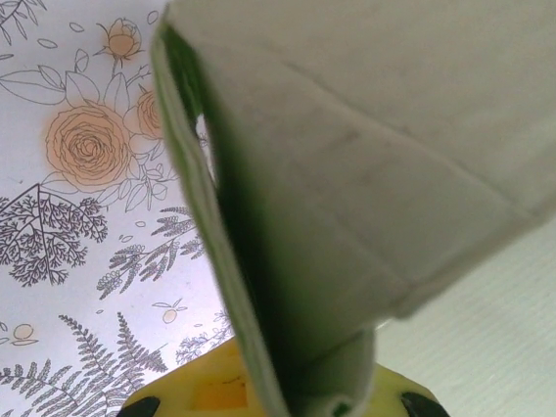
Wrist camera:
> Distance of the surface at (25, 293) from the lens? [centimeters]
17.0 cm
> Which one is more distant from the lens: the surface at (31, 48) or the surface at (159, 148)?
the surface at (159, 148)
> What's the length of the vector from the surface at (159, 148) to the surface at (58, 33)? [centimeters]
6.9 cm
> Roughly how far is the surface at (25, 293) from the surface at (11, 391) in the actual scene? [centimeters]
4.5 cm
> the depth at the surface at (58, 33)? [centimeters]
17.0 cm
> Depth reading at the surface at (11, 391)? [centimeters]
17.0 cm
> Estimate how far the surface at (31, 48) lies from the surface at (82, 46) in the physical scene. [centimeters]
2.2 cm
